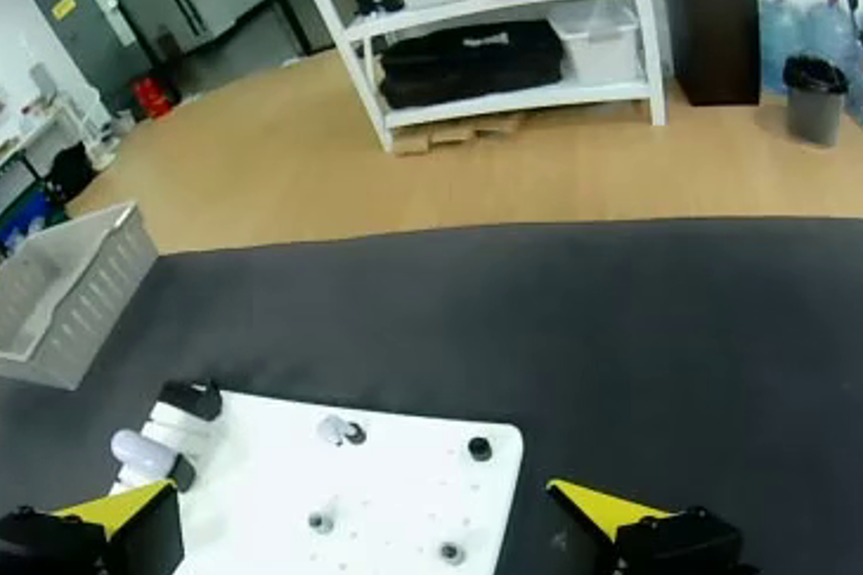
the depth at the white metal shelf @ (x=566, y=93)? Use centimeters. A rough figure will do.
Approximately 171cm.
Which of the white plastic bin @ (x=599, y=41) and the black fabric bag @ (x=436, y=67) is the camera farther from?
The black fabric bag.
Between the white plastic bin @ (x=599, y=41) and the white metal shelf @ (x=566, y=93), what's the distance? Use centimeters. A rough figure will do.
Approximately 26cm.
